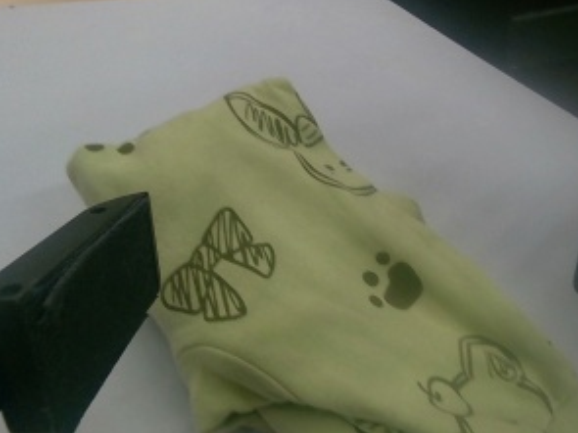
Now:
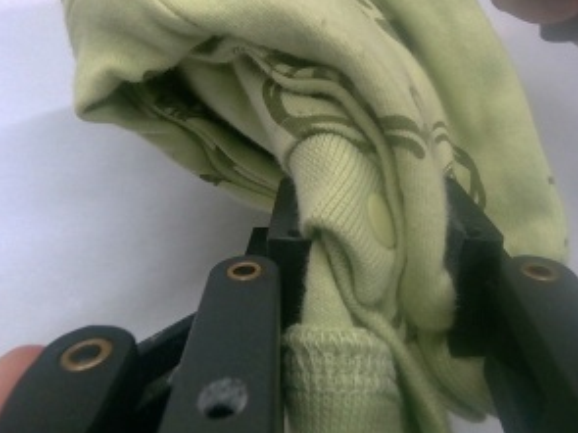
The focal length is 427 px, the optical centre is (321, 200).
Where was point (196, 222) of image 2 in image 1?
hidden
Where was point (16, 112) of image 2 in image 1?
hidden
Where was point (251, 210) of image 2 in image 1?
hidden
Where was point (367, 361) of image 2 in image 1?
out of view
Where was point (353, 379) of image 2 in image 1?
out of view
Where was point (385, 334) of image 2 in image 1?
out of view
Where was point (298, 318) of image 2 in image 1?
out of view
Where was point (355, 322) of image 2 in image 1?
out of view
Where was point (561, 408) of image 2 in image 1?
on the gripper
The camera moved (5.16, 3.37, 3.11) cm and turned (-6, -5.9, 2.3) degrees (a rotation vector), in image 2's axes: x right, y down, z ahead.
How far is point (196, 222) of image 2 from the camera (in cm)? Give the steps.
Match in image 1: hidden, so can't triangulate
Depth by eye ≈ 15.9 cm
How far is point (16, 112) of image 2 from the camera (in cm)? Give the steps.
Match in image 1: hidden, so can't triangulate
Depth by eye ≈ 18.2 cm
